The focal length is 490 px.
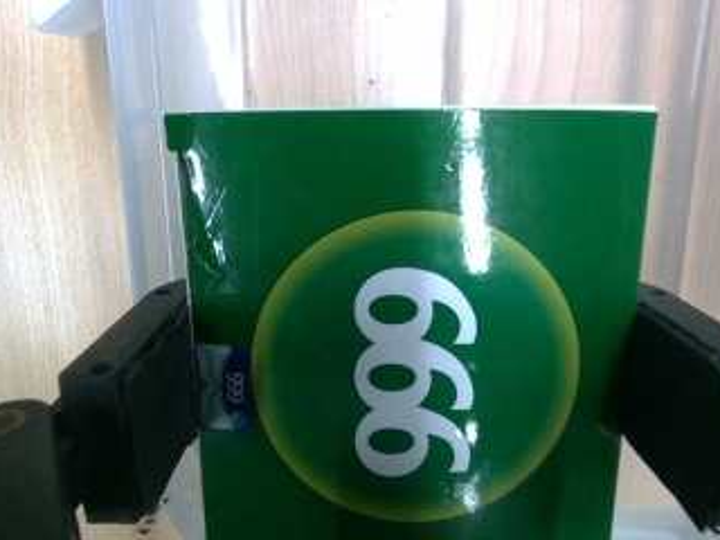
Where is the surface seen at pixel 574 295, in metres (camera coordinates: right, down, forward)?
(0.034, 0.004, 0.078)

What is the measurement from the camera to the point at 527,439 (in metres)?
0.081

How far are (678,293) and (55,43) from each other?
0.262 metres

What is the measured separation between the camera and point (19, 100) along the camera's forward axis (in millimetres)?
178

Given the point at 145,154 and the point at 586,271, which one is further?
the point at 145,154

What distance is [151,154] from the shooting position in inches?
7.24

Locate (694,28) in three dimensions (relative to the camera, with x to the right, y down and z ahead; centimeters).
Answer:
(12.7, -9.2, 18.4)

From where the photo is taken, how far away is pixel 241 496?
8.5 cm

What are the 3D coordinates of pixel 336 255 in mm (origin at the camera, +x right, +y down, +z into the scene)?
(-4, -2, 76)

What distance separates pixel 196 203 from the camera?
0.076 metres

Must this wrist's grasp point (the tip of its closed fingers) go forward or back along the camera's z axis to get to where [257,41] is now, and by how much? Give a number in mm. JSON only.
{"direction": "forward", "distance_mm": 66}

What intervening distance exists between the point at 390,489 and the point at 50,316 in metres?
0.170

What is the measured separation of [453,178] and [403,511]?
0.056 metres

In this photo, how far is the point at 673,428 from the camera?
2.90 inches

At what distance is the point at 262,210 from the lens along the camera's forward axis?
76 mm

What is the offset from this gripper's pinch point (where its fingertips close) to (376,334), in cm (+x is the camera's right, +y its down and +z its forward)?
(-0.5, 0.4, -3.5)

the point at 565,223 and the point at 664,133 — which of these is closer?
the point at 565,223

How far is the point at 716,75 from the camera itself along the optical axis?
188 mm

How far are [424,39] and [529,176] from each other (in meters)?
0.129

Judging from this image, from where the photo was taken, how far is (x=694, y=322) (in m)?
0.075

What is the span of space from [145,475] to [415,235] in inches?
2.04

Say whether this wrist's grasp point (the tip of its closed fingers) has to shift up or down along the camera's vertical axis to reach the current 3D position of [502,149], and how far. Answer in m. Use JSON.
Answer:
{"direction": "up", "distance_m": 0.024}

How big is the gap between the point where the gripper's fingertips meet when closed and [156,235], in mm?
118

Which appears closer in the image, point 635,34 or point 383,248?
point 383,248

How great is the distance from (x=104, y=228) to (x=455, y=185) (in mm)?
161
